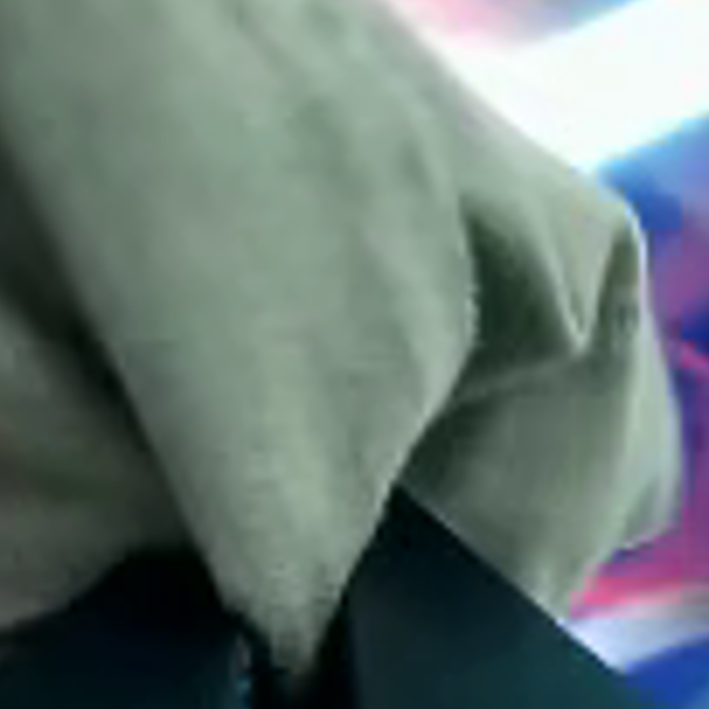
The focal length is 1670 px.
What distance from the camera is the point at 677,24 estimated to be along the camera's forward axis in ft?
2.821

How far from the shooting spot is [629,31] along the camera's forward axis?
839mm

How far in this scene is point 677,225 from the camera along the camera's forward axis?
80.7 centimetres

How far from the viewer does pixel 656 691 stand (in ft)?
2.341

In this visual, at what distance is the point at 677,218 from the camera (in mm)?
809

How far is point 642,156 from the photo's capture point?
811 millimetres

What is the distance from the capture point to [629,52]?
2.735 ft

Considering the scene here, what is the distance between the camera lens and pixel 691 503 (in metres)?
0.756

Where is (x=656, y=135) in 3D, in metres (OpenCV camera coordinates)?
(0.148, -0.108, 0.821)

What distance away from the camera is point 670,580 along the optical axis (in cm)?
73.6
